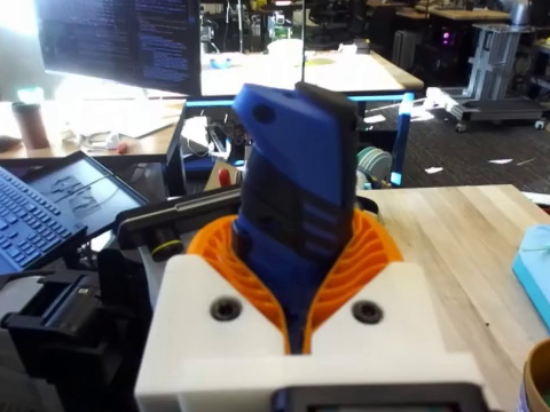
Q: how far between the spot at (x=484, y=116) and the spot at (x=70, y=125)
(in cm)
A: ~350.8 centimetres.
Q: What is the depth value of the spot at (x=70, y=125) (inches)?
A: ~72.5 inches.
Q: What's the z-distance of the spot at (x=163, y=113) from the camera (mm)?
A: ~2009 millimetres.
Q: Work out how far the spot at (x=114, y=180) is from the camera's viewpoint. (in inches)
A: ~40.8 inches.
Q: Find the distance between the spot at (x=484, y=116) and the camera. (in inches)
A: ~151.5 inches.
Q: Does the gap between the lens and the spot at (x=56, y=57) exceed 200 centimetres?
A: No.
